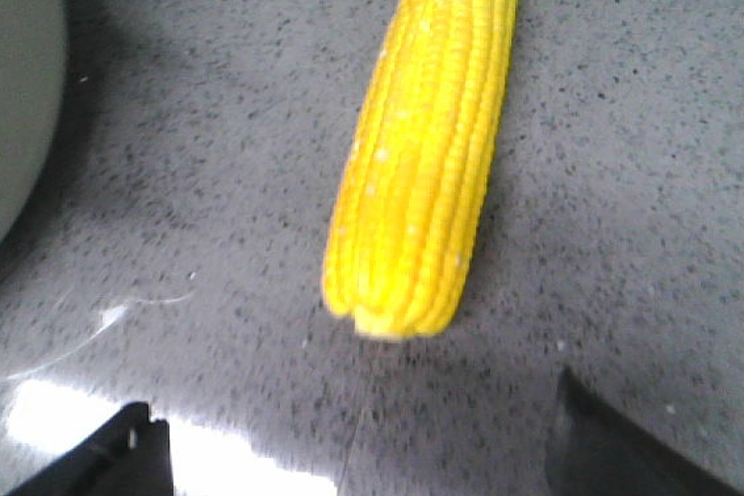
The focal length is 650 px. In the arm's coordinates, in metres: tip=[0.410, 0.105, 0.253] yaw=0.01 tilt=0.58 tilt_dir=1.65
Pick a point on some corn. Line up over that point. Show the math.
Corn: pixel (414, 186)
Spot straight below the gripper: (376, 427)
Gap right in the image ≈ 0.016 m
Gap up in the image ≈ 0.079 m
Image right, in the arm's axes = (cos(yaw), sin(yaw)) = (cos(0.01), sin(0.01)) = (1.000, 0.010)
Image up, in the arm's axes = (-sin(yaw), cos(yaw)) = (-0.010, 1.000)
Move = gap right × image right + gap up × image up = 0.016 × (1.000, 0.010) + 0.079 × (-0.010, 1.000) = (0.015, 0.079) m
New position = tip + move = (0.410, 0.105) + (0.015, 0.079) = (0.425, 0.184) m
Distance to move = √(0.015² + 0.079²) = 0.080 m
Lined up to begin with (within 0.02 m)? 0.080 ≥ 0.02, so no
